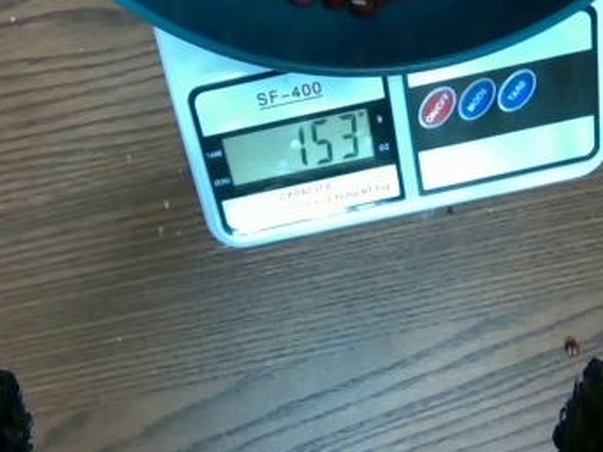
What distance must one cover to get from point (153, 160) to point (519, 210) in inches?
5.79

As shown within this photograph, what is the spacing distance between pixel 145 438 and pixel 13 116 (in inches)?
5.74

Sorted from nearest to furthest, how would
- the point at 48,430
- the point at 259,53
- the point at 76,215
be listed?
the point at 259,53
the point at 76,215
the point at 48,430

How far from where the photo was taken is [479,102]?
7.92 inches

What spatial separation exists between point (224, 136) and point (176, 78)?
0.03m

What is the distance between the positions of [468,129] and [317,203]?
61 millimetres

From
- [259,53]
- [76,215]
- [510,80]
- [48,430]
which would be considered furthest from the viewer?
[48,430]

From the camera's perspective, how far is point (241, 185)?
20.8 centimetres

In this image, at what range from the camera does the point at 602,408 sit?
90 mm

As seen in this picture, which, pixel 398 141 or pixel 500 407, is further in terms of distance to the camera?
pixel 500 407

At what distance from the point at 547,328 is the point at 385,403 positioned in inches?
3.02

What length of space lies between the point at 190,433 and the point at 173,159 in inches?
4.77

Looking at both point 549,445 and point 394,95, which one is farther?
point 549,445

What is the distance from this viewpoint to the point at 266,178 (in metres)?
0.21

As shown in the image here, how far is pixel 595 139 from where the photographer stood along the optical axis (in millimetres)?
208

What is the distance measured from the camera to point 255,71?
193 mm

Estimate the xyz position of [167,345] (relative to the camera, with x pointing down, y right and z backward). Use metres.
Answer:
(0.050, -0.056, -0.242)

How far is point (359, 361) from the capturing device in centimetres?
24.6

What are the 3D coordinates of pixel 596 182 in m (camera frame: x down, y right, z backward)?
(-0.018, 0.119, -0.228)

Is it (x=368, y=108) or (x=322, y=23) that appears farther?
(x=368, y=108)

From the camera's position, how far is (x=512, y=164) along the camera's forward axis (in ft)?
0.69

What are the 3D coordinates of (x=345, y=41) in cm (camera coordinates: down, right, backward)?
(-4.6, 1.1, -14.1)

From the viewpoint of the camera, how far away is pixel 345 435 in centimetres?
25.6
